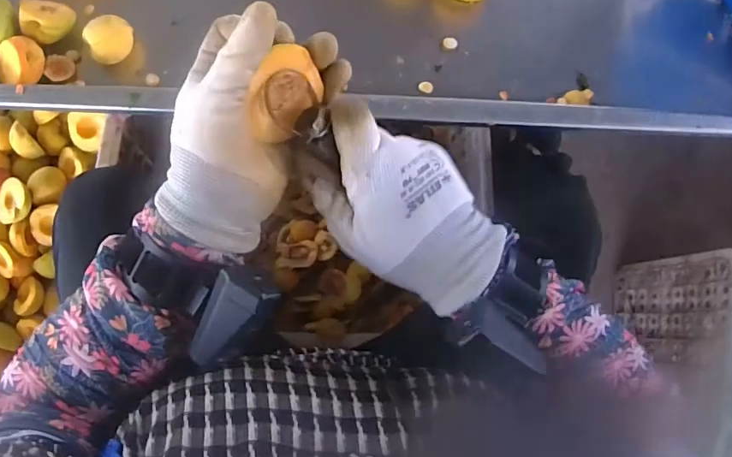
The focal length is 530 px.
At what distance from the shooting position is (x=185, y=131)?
0.895ft

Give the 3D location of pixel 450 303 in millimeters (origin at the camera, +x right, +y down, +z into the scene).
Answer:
(54, 48, 330)

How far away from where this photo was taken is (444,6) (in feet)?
1.832

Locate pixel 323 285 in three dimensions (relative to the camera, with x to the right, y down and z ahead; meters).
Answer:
(-0.050, 0.069, 0.638)

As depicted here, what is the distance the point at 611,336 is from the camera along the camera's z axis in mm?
343

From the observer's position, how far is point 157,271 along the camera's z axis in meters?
0.283

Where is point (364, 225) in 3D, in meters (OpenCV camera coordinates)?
(-0.001, -0.002, 0.308)

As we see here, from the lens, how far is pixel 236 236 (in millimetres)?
296

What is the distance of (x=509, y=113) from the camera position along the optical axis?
1.576ft

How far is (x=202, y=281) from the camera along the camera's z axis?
0.293 meters

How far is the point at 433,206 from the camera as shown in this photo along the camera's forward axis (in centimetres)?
31.4

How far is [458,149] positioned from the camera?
0.716 m
